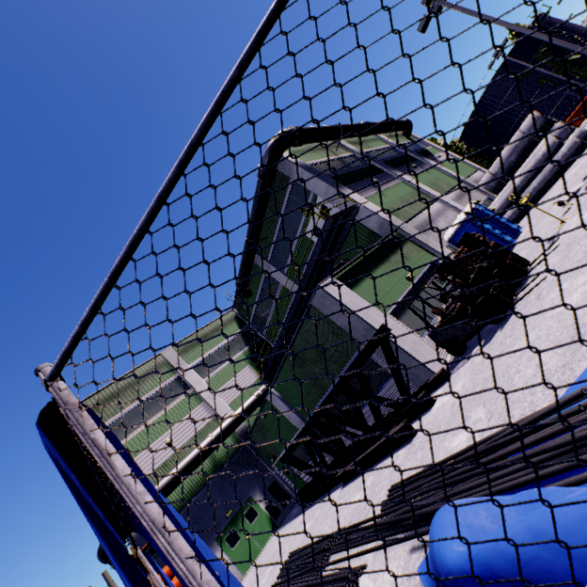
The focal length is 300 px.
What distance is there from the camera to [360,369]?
2.76 feet

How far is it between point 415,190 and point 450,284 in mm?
12947

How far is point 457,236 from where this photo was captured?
51.7 ft

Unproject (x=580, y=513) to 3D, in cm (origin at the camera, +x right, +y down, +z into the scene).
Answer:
(191, 146, 198)

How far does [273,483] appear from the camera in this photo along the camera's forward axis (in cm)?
2039

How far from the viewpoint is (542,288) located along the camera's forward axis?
7344mm

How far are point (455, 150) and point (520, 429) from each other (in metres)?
60.9

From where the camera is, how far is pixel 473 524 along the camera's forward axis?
300 centimetres

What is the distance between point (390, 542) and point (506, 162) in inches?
1061

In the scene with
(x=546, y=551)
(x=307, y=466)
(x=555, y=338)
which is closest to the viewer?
(x=546, y=551)

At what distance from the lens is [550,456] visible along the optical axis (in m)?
3.10

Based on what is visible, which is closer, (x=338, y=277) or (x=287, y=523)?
(x=338, y=277)

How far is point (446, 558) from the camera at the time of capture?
2.76 metres

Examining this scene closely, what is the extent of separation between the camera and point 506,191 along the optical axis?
68.9ft

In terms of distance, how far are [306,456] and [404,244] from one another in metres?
13.4

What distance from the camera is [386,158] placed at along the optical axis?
2595 cm

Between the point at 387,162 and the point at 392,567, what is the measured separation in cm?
2643

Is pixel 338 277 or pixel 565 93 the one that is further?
pixel 565 93

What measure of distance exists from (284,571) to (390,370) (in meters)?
7.46

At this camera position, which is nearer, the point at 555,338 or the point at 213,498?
the point at 555,338

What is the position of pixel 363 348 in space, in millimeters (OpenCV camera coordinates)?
(2449, 1913, 10470)

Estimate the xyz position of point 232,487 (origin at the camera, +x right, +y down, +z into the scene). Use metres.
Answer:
(-3.98, 12.78, 19.79)

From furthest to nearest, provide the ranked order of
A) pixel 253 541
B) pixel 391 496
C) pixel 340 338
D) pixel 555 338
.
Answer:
pixel 253 541 > pixel 340 338 > pixel 391 496 > pixel 555 338
